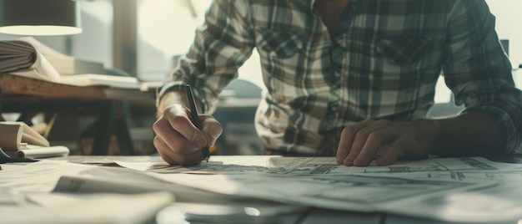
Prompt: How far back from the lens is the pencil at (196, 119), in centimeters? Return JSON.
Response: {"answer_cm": 109.1}

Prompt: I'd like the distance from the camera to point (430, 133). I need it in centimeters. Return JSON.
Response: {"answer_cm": 113.7}

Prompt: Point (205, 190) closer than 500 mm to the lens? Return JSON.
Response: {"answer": false}

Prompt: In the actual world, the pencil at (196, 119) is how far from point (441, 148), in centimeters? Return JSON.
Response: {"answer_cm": 41.3}

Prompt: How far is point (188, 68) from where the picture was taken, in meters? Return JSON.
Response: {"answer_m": 1.548}

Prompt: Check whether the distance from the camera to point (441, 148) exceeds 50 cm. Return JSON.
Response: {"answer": true}

